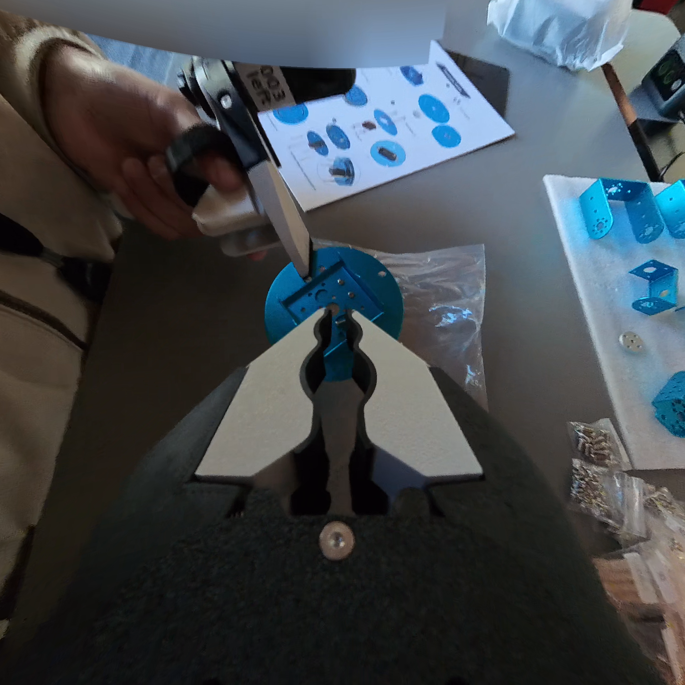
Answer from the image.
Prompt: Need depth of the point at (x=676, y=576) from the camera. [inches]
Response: 7.8 inches

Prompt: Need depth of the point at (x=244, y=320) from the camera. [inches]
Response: 9.6 inches

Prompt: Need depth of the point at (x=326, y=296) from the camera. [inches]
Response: 6.5 inches

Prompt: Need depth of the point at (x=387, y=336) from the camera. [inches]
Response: 4.4 inches

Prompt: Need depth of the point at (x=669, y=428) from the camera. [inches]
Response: 9.7 inches

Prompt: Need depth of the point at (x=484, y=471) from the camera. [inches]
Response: 2.5 inches

